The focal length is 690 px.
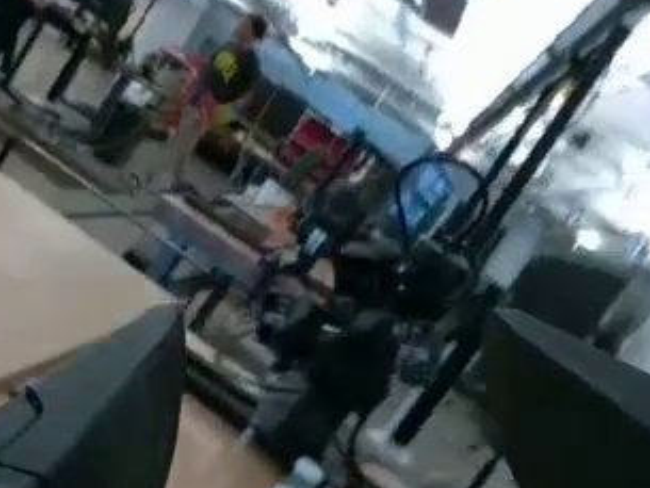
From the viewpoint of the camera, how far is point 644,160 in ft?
13.678

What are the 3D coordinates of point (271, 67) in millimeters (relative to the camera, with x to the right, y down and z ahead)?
(-374, -1225, 4732)

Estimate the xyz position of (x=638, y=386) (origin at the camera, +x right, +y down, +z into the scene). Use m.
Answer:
(0.035, 0.016, 0.080)

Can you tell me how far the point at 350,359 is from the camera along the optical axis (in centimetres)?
70.3

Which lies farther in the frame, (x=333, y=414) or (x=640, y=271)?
(x=640, y=271)

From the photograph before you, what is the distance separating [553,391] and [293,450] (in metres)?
0.711

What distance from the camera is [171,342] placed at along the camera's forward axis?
9.1 cm

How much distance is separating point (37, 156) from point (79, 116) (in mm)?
477

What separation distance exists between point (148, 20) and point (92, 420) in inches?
201.97

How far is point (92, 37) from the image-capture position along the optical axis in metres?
4.772

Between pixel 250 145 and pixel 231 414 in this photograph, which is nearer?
pixel 231 414

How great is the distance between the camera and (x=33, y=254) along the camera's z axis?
17.06 inches

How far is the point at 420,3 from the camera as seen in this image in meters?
4.675

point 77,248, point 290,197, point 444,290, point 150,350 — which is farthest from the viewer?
point 290,197

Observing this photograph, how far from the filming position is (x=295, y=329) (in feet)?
2.293

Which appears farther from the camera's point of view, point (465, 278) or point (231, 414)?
point (231, 414)

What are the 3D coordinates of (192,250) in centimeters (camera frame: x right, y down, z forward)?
(-36.5, 1.7, 188.5)

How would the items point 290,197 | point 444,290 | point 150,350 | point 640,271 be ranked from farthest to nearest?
1. point 640,271
2. point 290,197
3. point 444,290
4. point 150,350

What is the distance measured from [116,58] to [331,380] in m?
4.532

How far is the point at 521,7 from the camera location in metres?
4.325

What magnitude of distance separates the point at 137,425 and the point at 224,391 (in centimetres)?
75.1

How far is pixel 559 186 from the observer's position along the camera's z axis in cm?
427.3

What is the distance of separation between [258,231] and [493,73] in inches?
123.70
